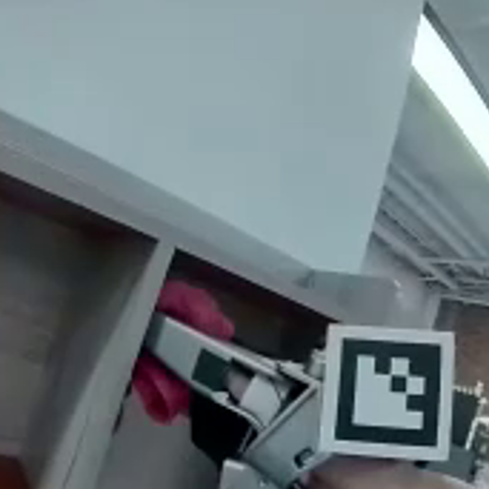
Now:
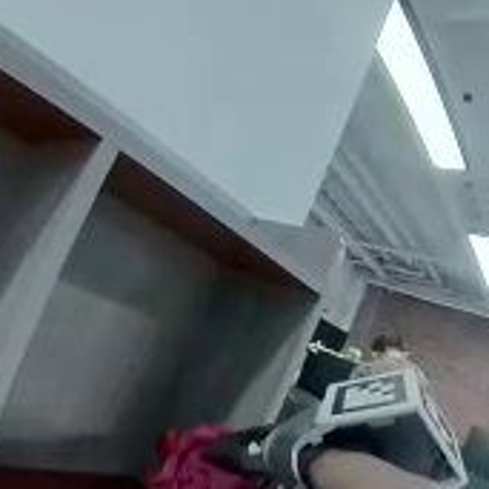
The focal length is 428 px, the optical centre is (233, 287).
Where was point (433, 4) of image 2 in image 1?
[461, 12]
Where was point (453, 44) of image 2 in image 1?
[488, 47]
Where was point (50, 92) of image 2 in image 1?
[106, 208]
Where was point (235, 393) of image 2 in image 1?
hidden
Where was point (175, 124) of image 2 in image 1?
[224, 195]
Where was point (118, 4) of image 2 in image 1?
[155, 94]
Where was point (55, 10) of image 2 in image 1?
[99, 110]
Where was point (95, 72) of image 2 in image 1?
[144, 161]
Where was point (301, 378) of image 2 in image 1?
hidden
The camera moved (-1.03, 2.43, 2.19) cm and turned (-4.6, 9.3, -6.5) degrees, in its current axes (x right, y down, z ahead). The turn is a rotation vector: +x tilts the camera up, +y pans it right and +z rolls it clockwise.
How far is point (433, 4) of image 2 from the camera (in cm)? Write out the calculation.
Same point in image 1: (461, 12)
Lens distortion: too large to triangulate
Depth ≈ 173.5 cm
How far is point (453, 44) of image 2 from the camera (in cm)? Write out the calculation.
Same point in image 1: (488, 47)
Lens distortion: too large to triangulate
Depth ≈ 191.8 cm
